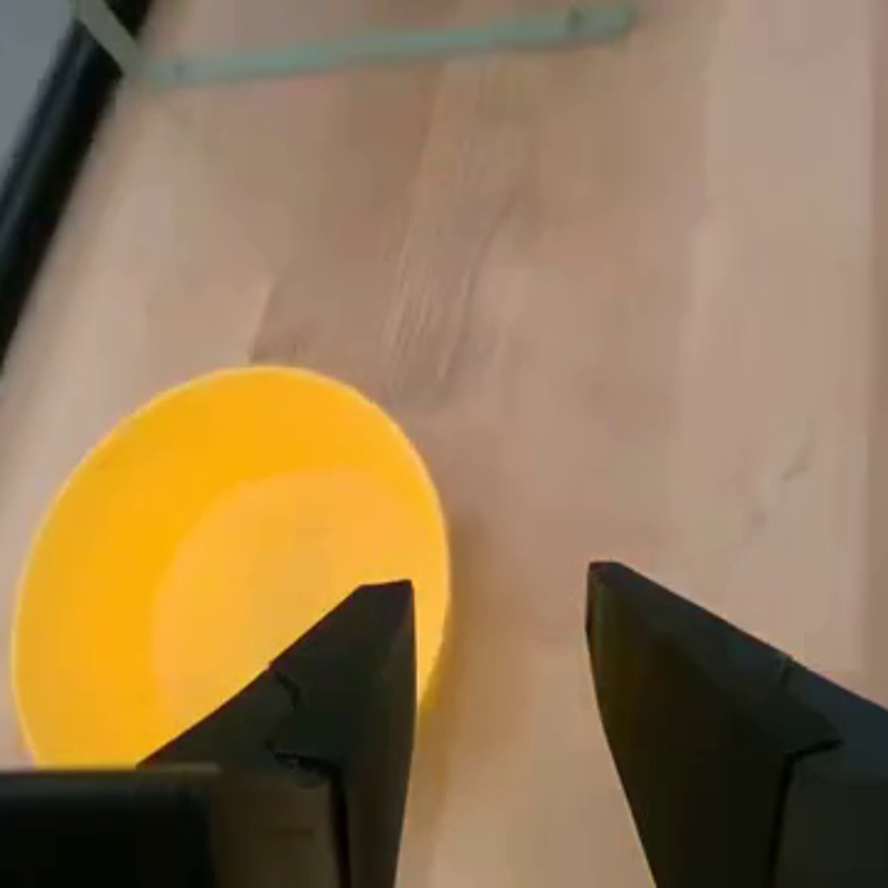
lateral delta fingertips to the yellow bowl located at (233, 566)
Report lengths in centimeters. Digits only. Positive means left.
6.7
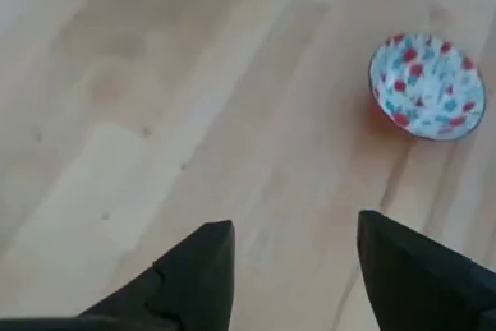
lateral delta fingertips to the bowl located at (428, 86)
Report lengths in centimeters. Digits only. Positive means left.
-17.4
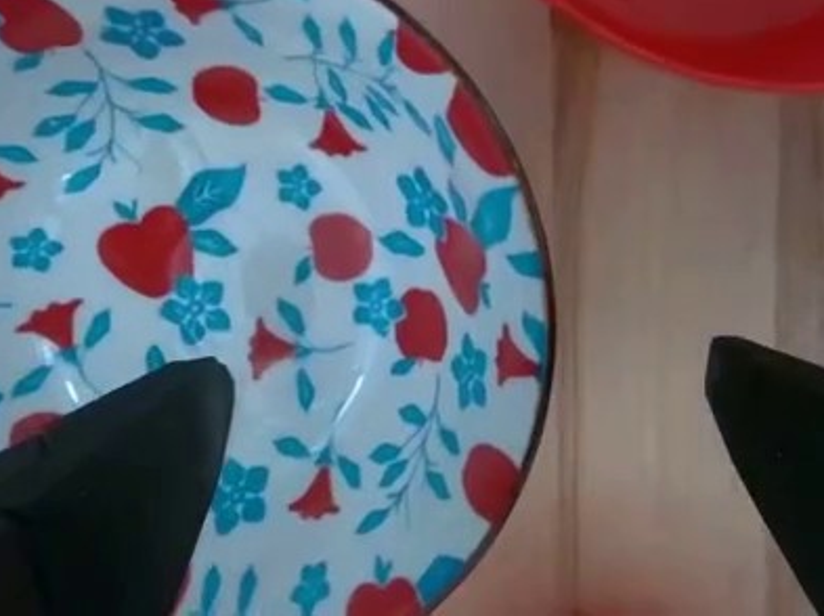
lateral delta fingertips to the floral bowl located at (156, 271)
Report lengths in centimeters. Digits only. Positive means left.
6.3
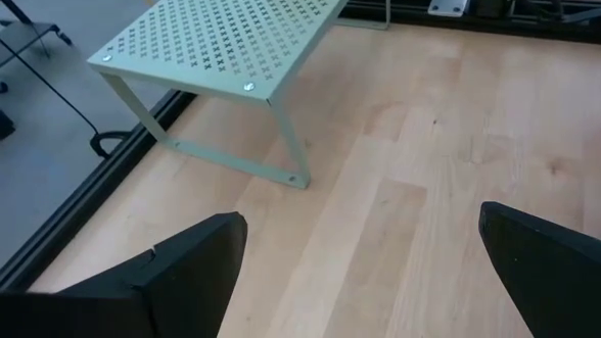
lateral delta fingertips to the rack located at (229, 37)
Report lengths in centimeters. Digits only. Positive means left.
10.6
